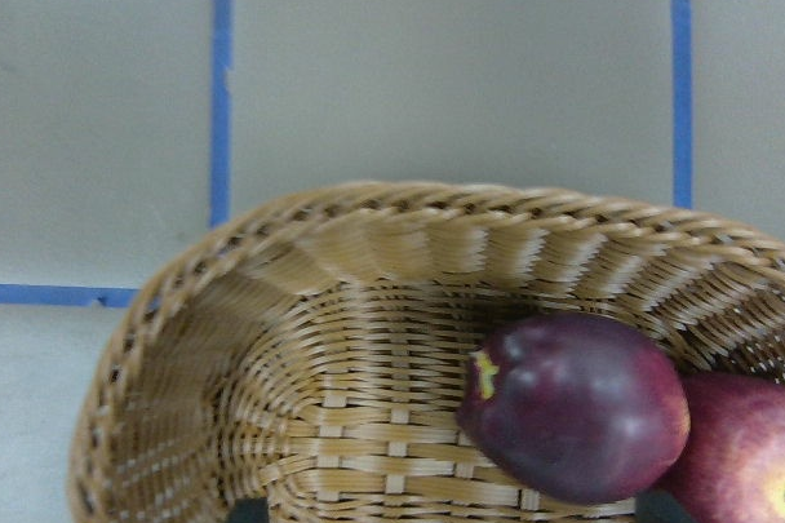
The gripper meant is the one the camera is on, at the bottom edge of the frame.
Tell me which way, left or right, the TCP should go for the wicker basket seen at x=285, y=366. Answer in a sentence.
For alignment with the wicker basket seen at x=285, y=366, the direction of travel is left.
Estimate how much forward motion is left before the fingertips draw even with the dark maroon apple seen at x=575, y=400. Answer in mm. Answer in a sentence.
Ignoring sideways offset, the dark maroon apple seen at x=575, y=400 is ahead of the fingertips along the approach axis by 63 millimetres.
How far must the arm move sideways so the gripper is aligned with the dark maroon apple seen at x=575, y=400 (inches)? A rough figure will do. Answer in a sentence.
The arm's lateral step to align the jaws with the dark maroon apple seen at x=575, y=400 is 2 inches right.
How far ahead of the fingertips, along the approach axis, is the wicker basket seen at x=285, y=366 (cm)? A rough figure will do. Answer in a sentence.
Along the gripper's pointing direction, the wicker basket seen at x=285, y=366 lies ahead of the fingertips by 13 centimetres.
